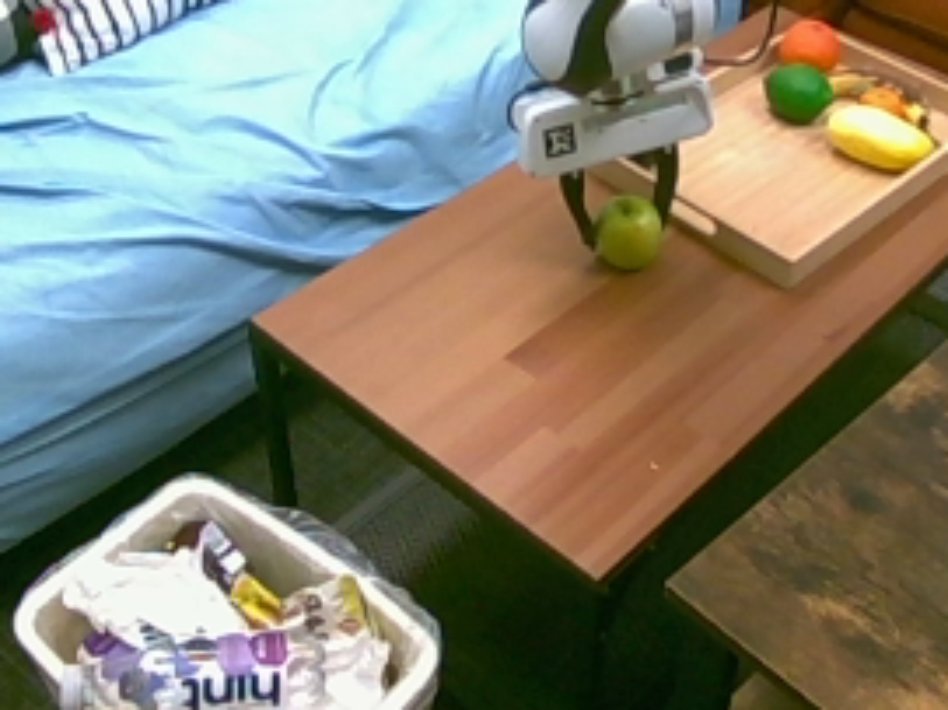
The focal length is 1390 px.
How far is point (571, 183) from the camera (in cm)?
136.4
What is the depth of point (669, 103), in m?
1.358
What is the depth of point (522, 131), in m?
1.325
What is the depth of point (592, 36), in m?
1.132
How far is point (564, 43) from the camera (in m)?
1.150
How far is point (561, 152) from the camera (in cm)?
133.9
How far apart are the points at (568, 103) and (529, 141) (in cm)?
5.2
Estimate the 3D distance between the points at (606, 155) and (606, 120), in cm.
3.6
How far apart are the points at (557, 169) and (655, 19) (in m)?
0.226
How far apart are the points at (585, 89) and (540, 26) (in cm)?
6.5
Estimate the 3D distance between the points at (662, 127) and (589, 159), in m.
0.080
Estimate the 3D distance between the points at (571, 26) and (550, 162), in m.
0.229
